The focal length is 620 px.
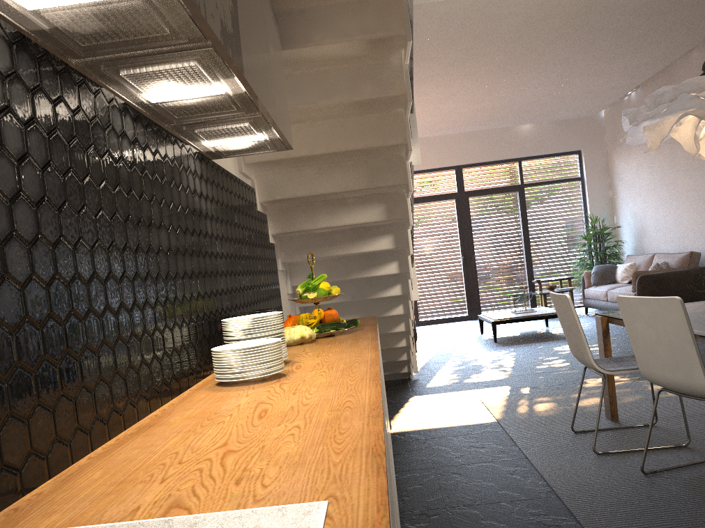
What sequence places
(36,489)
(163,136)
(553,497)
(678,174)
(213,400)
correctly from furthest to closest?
(678,174)
(553,497)
(163,136)
(213,400)
(36,489)

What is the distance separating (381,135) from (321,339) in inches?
43.8

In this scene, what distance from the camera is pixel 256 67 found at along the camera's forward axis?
1.82 m

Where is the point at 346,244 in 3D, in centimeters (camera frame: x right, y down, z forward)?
(-4, -13, 411)

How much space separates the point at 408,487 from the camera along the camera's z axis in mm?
3255

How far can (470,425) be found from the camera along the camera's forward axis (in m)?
4.34

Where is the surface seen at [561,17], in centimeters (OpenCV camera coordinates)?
(206, -242, 621)

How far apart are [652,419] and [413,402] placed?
8.12 ft

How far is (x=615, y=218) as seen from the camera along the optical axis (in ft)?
37.4

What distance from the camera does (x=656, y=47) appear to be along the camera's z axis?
7.57 m

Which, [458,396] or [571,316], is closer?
[571,316]

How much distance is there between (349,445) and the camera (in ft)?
3.50

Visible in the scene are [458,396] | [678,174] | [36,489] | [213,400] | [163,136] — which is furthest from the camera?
[678,174]

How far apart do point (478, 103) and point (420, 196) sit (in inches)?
110

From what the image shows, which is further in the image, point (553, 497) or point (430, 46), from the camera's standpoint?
point (430, 46)

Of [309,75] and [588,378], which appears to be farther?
[588,378]

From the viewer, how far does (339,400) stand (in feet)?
4.76

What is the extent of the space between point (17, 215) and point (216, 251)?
1366 millimetres

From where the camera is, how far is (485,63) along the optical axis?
24.1 ft

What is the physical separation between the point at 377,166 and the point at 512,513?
1.94 metres

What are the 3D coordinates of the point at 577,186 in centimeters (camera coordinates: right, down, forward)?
(421, -145, 1163)

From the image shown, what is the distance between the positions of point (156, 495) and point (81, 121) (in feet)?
2.90

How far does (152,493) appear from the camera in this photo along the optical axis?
0.93 meters
